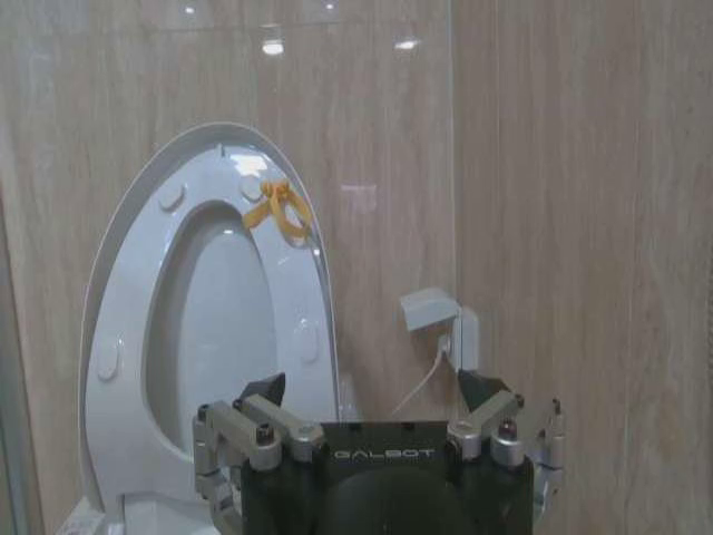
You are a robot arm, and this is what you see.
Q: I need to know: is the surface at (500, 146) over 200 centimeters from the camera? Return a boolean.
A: false
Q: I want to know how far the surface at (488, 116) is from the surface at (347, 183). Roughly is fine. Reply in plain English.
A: The 3D distance between the surface at (488, 116) and the surface at (347, 183) comes to 34 centimeters.
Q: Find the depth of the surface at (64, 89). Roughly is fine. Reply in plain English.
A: Seen from the camera, the surface at (64, 89) lies at a depth of 82 centimeters.
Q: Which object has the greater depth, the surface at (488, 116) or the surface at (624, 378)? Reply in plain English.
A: In terms of distance to the camera, between the surface at (488, 116) and the surface at (624, 378) the larger belongs to the surface at (488, 116).
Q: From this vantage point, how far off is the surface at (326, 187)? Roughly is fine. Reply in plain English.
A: From the viewpoint of this photo, the surface at (326, 187) is 87 centimeters away.
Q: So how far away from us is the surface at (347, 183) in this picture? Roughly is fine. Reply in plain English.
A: The range from the camera to the surface at (347, 183) is 87 centimeters.
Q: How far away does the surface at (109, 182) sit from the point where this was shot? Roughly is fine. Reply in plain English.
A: In this image, the depth of the surface at (109, 182) is roughly 84 centimeters.
